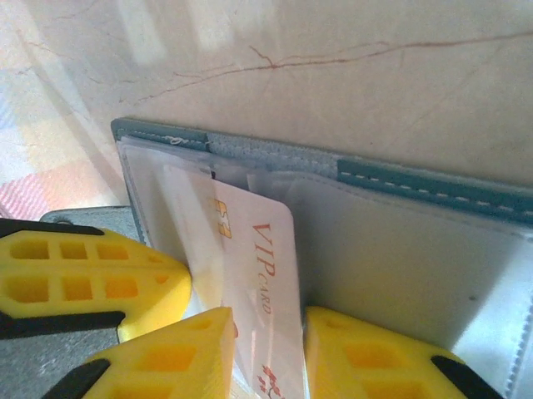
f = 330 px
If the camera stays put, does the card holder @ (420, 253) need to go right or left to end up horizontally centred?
left

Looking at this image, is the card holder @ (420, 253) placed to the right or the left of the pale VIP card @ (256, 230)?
right

